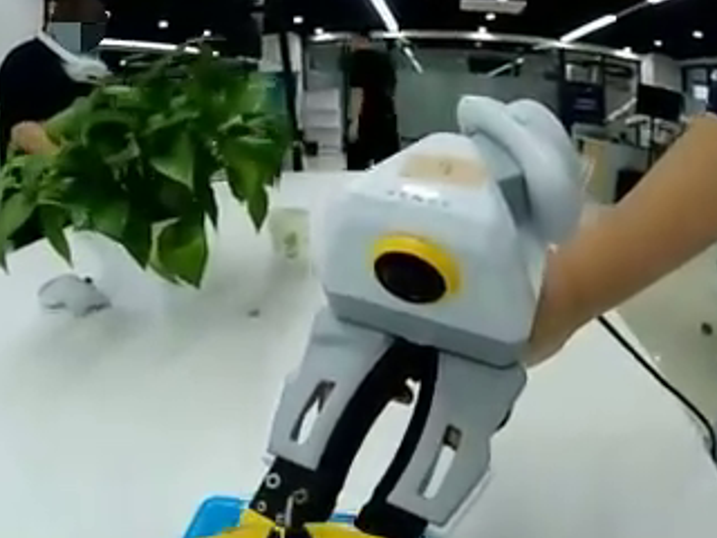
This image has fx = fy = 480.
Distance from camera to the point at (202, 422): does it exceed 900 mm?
No

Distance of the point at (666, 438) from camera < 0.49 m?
Yes

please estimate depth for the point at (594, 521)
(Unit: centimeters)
26.4 cm

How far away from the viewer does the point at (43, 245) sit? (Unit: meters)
0.942 m

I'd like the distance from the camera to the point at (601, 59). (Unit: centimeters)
504.2 cm

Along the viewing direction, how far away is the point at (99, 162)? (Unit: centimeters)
43.4 cm

